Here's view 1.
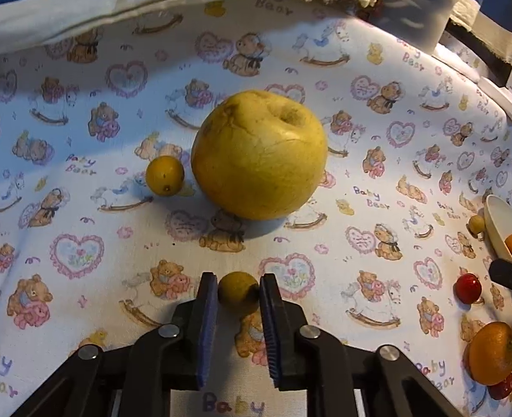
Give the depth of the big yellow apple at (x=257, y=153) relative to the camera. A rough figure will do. Around 14 centimeters.
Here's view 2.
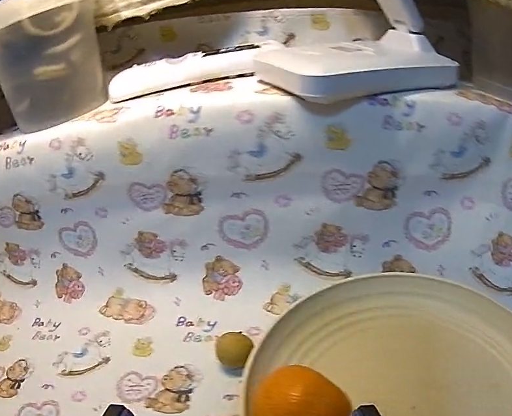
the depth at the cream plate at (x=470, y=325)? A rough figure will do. Around 23 centimeters.
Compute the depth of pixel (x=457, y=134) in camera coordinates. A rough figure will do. Around 24 centimeters.
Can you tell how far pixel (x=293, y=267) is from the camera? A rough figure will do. Around 29 centimeters.
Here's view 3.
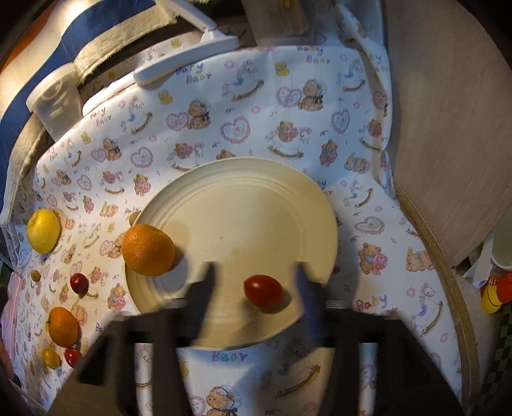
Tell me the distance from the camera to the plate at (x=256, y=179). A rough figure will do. Around 21 centimeters.
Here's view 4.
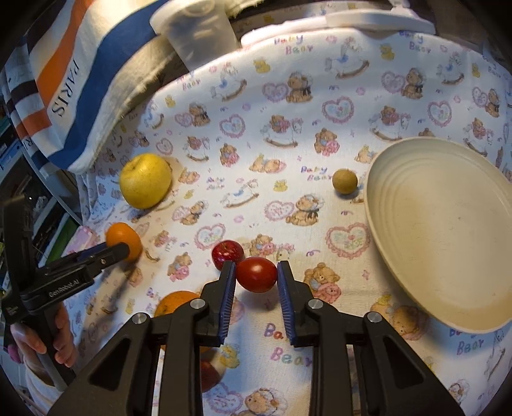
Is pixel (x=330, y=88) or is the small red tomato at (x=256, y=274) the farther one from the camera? Pixel (x=330, y=88).
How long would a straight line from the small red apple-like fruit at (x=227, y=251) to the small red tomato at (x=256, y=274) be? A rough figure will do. Around 4 centimeters.
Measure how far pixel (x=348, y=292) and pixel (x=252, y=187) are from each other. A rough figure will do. Around 15 centimeters.
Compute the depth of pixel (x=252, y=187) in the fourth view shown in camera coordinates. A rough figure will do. Around 22 centimeters.
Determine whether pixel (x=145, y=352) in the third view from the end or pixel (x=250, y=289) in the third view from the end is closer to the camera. Pixel (x=145, y=352) in the third view from the end.
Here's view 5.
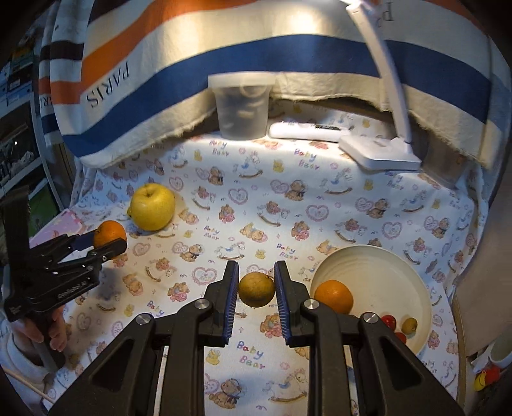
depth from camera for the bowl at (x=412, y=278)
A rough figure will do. Around 22 centimeters.
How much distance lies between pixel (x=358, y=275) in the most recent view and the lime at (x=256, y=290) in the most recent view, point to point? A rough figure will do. Around 21 centimeters.
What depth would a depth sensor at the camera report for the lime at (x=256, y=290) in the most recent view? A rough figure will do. Around 11 centimeters.
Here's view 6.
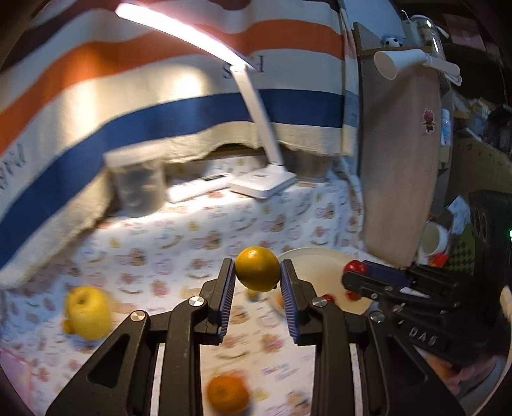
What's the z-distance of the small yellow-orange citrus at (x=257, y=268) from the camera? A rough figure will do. Around 11 centimeters.
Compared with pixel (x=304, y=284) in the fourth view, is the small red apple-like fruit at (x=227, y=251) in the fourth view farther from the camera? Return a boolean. True
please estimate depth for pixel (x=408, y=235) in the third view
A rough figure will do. Around 16 centimeters.
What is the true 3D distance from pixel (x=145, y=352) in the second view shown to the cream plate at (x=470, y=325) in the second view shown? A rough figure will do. Around 23 centimeters.
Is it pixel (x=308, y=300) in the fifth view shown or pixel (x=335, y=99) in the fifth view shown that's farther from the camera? Pixel (x=335, y=99) in the fifth view shown.
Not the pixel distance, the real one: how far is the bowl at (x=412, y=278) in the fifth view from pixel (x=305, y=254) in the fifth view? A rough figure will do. Around 19 centimeters.
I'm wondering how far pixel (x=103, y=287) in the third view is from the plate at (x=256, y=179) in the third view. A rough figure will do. Around 22 centimeters.
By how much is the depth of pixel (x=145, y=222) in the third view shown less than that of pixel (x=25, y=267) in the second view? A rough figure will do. 12 centimeters.
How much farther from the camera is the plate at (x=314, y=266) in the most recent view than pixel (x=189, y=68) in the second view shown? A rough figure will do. 8 centimeters.
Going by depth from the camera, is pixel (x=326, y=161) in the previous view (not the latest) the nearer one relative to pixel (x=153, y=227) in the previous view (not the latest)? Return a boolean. True
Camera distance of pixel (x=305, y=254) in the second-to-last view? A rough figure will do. Around 30 centimeters.
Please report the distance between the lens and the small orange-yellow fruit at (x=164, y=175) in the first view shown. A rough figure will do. Around 17 centimeters.
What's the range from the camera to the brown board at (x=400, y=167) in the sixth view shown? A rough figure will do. Around 33 centimeters.
